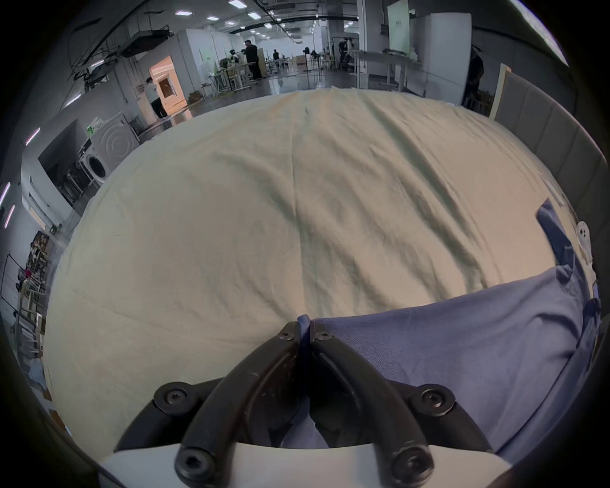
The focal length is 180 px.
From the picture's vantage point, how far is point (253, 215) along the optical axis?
6.44 inches

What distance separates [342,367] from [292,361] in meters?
0.026

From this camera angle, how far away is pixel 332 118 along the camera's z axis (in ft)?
0.928

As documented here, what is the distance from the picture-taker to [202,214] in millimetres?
175

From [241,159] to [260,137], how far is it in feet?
0.229

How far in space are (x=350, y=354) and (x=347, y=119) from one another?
0.352 metres

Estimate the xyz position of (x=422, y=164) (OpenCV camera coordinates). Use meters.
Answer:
(0.152, -0.104, 0.188)

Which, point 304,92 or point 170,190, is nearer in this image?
point 170,190

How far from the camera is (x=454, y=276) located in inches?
4.41

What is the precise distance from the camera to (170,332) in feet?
0.361

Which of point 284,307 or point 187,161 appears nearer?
point 284,307

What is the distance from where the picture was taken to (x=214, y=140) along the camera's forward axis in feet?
0.955

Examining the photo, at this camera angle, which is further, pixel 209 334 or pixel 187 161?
pixel 187 161

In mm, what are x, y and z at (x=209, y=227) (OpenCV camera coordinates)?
(-95, -17, 163)

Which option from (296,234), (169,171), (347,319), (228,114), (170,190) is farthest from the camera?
(228,114)

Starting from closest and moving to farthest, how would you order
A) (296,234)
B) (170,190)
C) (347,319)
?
(347,319), (296,234), (170,190)

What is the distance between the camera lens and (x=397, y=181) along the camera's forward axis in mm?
172

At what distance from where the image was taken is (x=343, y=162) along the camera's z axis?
7.70 inches

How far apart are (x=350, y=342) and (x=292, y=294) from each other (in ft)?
0.170

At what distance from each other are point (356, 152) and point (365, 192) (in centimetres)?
8.0

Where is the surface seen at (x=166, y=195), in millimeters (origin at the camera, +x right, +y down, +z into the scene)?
(-207, -73, 212)

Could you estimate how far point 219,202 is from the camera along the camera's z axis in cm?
18.1

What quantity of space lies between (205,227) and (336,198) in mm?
131
